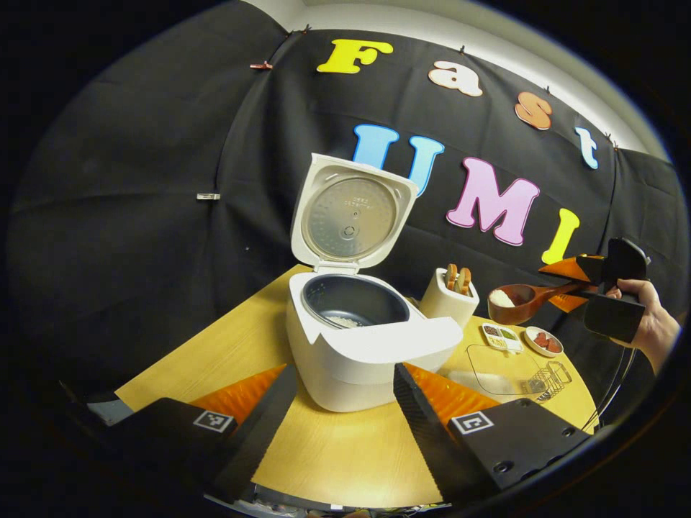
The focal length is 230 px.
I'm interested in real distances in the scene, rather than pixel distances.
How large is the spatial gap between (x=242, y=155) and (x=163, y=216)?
1.314 ft

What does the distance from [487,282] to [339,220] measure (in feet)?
2.192

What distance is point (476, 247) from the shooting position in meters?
0.743

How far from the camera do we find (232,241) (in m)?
0.845

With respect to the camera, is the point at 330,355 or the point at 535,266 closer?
the point at 330,355

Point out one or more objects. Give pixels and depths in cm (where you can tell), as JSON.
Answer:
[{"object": "dark inner pot", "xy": [353, 301], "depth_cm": 50.3}, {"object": "rice cooker", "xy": [366, 339], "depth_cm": 24.9}, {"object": "wooden spoon", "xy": [518, 303]}, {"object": "toaster", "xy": [455, 301], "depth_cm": 50.9}]

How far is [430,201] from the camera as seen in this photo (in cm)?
74.0

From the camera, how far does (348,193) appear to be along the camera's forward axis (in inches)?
16.04

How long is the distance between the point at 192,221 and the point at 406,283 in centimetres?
83.9

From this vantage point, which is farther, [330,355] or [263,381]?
[330,355]

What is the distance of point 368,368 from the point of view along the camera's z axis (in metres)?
0.219

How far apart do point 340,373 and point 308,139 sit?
0.830 metres

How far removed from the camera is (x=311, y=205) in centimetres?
39.6

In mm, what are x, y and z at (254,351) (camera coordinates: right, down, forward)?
(-173, 199, 381)

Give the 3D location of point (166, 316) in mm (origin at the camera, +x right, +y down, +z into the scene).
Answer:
(-689, 246, 665)

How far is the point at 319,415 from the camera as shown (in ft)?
0.896

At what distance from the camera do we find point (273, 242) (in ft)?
2.817

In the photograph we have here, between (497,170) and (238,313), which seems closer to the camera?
(238,313)
